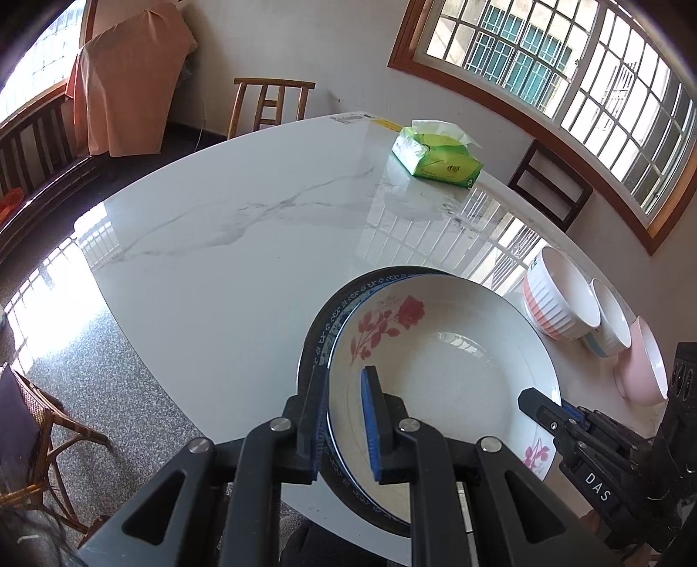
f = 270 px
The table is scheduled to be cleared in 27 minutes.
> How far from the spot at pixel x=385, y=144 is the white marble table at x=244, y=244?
0.381m
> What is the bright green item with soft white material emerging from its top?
A pack of tissues
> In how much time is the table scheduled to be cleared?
The table is scheduled to be cleared in 27 minutes.
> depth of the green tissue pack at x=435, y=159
0.353m
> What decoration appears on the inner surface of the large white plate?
The plate is decorated with reddish-pink flowers and leaves.
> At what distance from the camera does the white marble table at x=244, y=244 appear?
0.223m
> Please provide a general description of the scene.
The photo shows a room with a glossy white table on which plates, several bowls and a pack of tissues have been placed. Black gripper fingers extend into view from the bottom and right edges. Chairs stand around the table, and daylight enters through barred windows.
